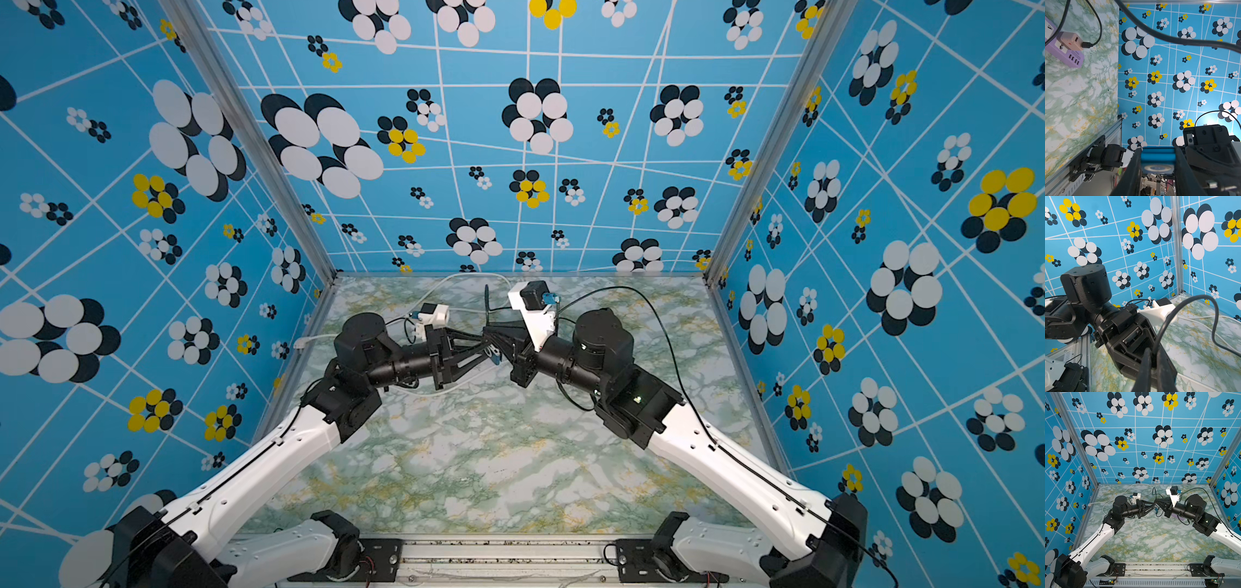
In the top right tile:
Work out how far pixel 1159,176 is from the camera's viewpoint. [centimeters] Approximately 7cm.
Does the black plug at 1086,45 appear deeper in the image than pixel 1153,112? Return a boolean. false
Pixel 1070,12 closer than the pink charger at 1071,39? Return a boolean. false
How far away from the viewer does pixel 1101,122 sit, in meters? 0.60m from the camera.
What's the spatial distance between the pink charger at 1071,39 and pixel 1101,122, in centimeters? Just about 40cm.
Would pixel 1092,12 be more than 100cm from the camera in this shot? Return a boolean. false
